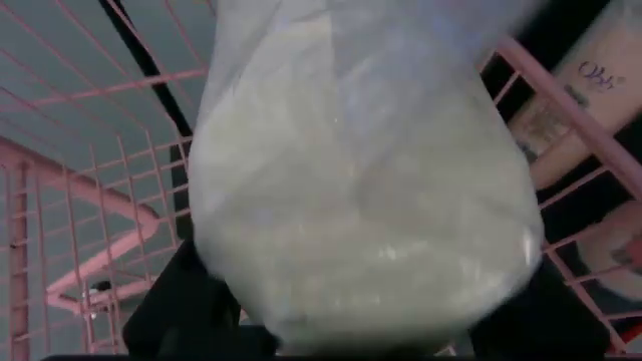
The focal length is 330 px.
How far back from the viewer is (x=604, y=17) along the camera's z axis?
24.6 cm

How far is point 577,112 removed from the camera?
160 millimetres

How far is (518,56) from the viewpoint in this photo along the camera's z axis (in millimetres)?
177

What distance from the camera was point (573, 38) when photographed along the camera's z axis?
1.009 feet

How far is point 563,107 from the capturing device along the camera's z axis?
0.532 feet

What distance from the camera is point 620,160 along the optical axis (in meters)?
0.148

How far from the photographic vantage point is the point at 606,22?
0.792 ft
